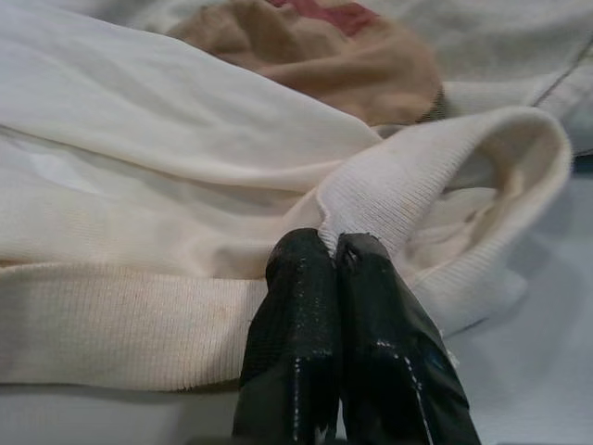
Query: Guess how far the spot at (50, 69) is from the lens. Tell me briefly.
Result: Depth: 166 mm.
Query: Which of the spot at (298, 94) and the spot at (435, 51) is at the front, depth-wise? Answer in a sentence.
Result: The spot at (298, 94) is closer to the camera.
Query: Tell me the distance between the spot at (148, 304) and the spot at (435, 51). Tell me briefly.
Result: 153 mm or so.
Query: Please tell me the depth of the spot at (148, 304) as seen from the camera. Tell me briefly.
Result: 101 mm from the camera.
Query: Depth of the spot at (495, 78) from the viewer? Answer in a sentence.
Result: The depth is 153 mm.
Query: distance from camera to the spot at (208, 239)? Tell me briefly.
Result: Roughly 127 mm from the viewpoint.
